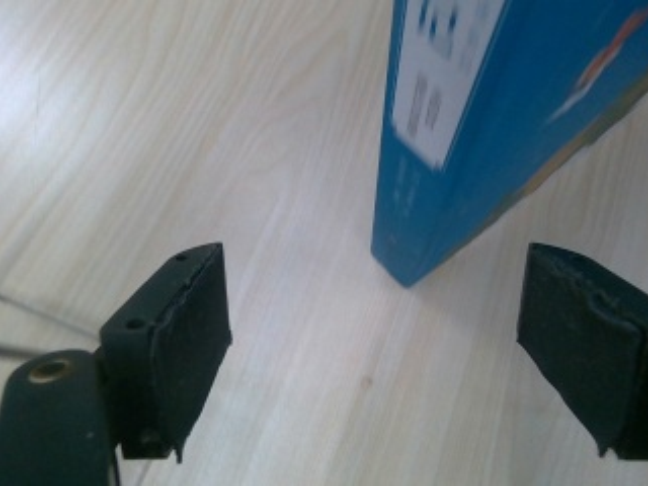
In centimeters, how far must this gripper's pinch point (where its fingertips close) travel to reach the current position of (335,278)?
12.5

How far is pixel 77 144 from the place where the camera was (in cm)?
27.6

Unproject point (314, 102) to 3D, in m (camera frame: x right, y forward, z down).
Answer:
(-0.006, 0.278, -0.089)

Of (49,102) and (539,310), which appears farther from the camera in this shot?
(49,102)

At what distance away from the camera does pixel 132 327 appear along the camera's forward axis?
0.067 m

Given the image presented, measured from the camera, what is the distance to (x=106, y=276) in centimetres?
24.4

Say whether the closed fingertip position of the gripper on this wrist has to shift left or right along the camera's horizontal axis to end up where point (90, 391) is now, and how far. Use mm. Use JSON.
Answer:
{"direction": "left", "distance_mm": 44}

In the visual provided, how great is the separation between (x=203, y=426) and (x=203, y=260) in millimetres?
158

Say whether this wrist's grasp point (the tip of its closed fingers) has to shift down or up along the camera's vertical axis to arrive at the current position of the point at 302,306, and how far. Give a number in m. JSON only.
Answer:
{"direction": "down", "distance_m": 0.027}

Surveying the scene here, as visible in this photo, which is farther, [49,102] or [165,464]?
[49,102]

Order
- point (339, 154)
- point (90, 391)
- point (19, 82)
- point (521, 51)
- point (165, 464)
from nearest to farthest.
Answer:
point (90, 391)
point (521, 51)
point (165, 464)
point (339, 154)
point (19, 82)

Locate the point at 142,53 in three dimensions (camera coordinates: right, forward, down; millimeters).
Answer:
(-124, 300, -130)

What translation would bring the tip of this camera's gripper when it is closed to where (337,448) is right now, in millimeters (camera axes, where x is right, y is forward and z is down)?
(-6, 95, 91)

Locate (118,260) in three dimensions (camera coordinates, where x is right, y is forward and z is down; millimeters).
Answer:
(-116, 248, 10)

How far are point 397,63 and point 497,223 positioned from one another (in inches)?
6.37

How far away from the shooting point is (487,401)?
21.1 centimetres

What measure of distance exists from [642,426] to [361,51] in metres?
0.273

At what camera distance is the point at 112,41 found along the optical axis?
305 millimetres

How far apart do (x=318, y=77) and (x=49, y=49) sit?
0.192 meters

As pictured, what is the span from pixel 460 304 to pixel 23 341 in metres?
0.233

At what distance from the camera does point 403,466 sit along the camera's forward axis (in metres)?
0.203

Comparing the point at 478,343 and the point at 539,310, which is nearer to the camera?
the point at 539,310

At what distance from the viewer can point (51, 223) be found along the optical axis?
258 millimetres

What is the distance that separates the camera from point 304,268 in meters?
0.240

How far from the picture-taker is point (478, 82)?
0.089 metres

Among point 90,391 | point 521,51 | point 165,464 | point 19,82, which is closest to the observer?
point 90,391
